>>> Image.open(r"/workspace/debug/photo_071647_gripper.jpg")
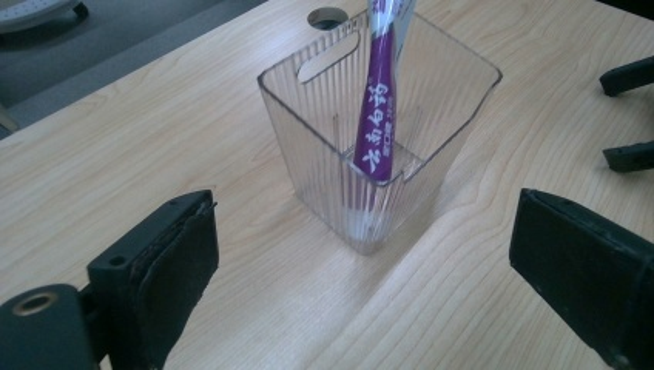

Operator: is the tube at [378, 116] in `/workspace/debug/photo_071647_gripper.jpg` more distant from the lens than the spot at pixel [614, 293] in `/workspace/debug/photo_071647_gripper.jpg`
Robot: Yes
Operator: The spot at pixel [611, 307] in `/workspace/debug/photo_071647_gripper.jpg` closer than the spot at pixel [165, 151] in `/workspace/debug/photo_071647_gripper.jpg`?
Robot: Yes
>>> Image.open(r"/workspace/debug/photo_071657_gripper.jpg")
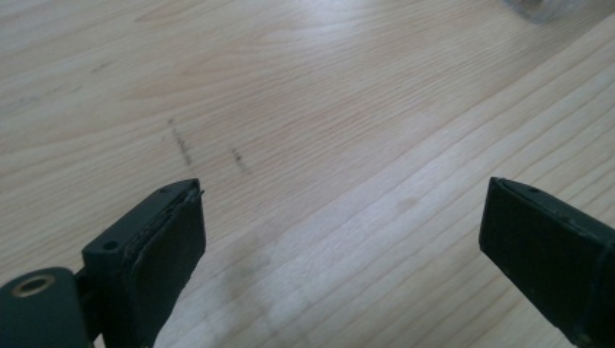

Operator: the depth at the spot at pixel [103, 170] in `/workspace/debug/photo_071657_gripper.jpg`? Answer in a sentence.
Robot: The camera is 0.15 meters from the spot at pixel [103, 170] in `/workspace/debug/photo_071657_gripper.jpg`.
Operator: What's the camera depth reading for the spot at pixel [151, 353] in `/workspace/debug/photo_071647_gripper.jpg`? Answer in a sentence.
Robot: The camera is 0.06 meters from the spot at pixel [151, 353] in `/workspace/debug/photo_071647_gripper.jpg`.
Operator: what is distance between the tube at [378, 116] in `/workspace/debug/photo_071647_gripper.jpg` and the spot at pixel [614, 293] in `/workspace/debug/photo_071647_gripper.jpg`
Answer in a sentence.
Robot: I'd say 0.15 meters.
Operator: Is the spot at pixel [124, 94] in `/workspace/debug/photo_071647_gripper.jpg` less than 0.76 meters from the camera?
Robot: Yes
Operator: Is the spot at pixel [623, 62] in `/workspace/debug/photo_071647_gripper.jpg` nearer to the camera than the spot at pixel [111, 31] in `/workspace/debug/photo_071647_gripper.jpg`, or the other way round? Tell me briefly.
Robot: Looks like the spot at pixel [623, 62] in `/workspace/debug/photo_071647_gripper.jpg`.
